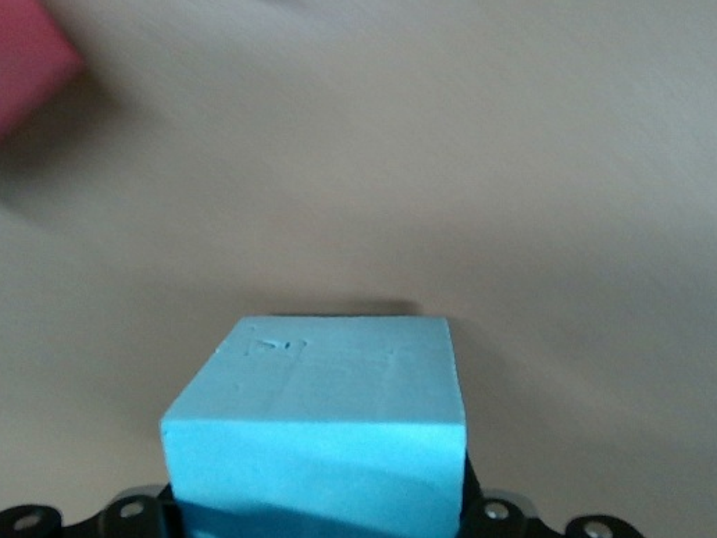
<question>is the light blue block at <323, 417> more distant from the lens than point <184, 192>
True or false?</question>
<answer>false</answer>
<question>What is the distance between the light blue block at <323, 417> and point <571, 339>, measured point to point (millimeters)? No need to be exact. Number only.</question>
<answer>97</answer>
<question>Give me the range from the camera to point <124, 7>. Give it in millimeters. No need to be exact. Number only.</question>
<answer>157</answer>
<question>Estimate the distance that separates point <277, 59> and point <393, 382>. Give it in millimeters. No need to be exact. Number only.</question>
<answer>98</answer>
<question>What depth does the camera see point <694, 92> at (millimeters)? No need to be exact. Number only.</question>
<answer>144</answer>
